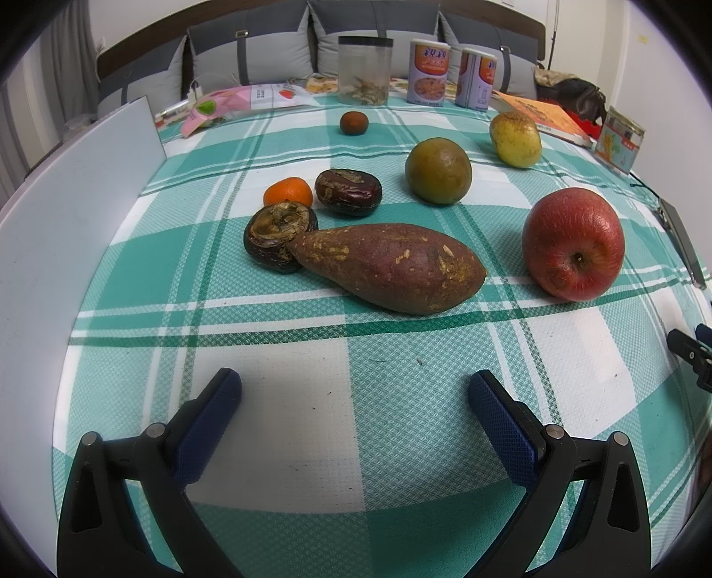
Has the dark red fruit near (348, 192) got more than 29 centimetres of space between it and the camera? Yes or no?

no

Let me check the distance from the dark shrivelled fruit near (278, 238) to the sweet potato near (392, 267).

6.2 centimetres

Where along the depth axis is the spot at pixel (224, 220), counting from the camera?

18.0 centimetres

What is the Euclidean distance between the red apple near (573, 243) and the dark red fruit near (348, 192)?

13.2 centimetres

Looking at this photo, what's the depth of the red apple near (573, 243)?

10.4 centimetres

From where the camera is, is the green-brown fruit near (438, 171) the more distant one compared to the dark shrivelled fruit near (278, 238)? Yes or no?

yes

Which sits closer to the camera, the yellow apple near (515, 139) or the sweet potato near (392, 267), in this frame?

the sweet potato

